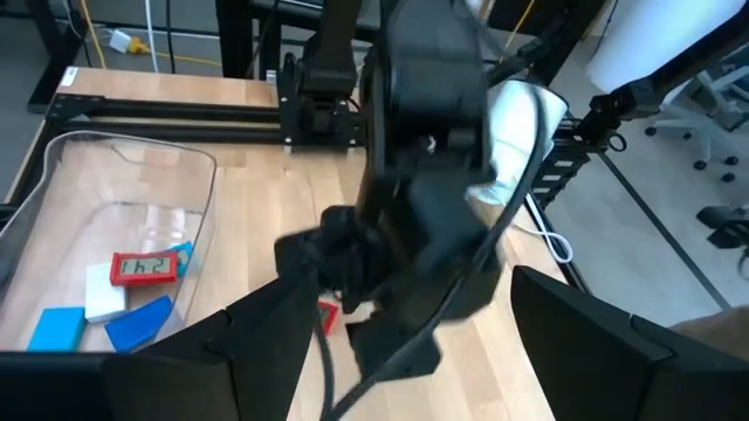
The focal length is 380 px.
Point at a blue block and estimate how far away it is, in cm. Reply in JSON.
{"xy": [59, 331], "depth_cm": 36.7}
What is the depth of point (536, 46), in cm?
58.9
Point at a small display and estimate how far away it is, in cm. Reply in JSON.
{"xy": [138, 269], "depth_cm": 41.4}
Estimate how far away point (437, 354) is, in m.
0.286
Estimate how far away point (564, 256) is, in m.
0.620
